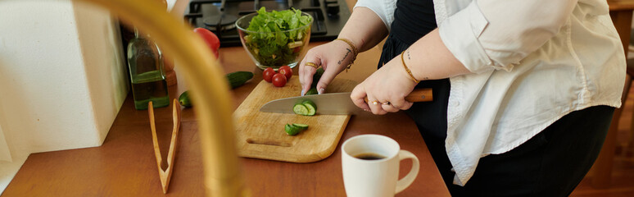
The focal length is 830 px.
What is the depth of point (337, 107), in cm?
174.6
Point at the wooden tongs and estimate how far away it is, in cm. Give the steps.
Location: (172, 144)
Edges: (164, 193), (174, 99)
Apparent span = √((174 - 164)² + (193 - 99)²) = 95 px
True span ≈ 17.2 cm
Depth = focal length × true span / apparent span = 830 × 17.2 / 95 = 150.3 cm
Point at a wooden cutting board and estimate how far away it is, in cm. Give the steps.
Location: (273, 125)
Edges: (237, 128), (346, 123)
Apparent span = √((346 - 237)² + (128 - 123)²) = 109 px
True span ≈ 22.1 cm
Depth = focal length × true span / apparent span = 830 × 22.1 / 109 = 168.3 cm
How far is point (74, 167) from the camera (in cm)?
157.5
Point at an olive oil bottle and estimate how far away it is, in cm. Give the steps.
Location: (147, 73)
Edges: (135, 28), (155, 107)
Apparent span = √((155 - 135)² + (107 - 28)²) = 81 px
True span ≈ 17.5 cm
Depth = focal length × true span / apparent span = 830 × 17.5 / 81 = 179.3 cm
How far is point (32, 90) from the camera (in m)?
1.58
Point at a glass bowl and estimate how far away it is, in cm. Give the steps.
Location: (274, 43)
Edges: (240, 39), (305, 48)
Apparent span = √((305 - 240)² + (48 - 39)²) = 66 px
True span ≈ 16.2 cm
Depth = focal length × true span / apparent span = 830 × 16.2 / 66 = 203.7 cm
